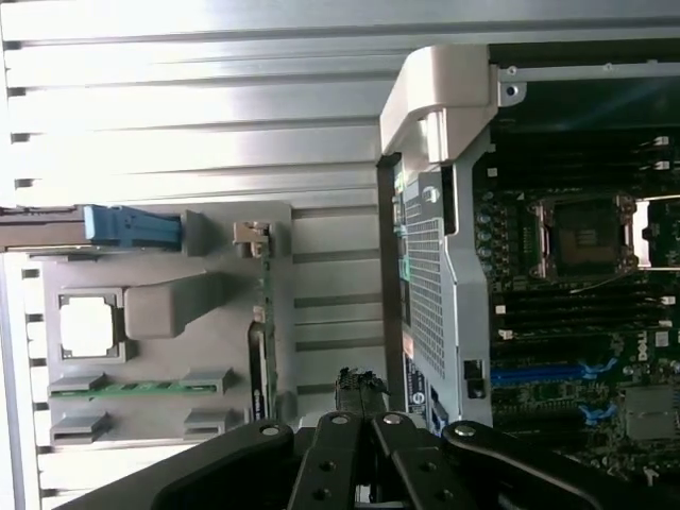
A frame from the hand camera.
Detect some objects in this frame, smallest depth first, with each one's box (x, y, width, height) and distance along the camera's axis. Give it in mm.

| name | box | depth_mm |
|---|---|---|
| green expansion card | [51, 381, 166, 17] | 350 |
| green computer motherboard | [474, 130, 206, 353] | 361 |

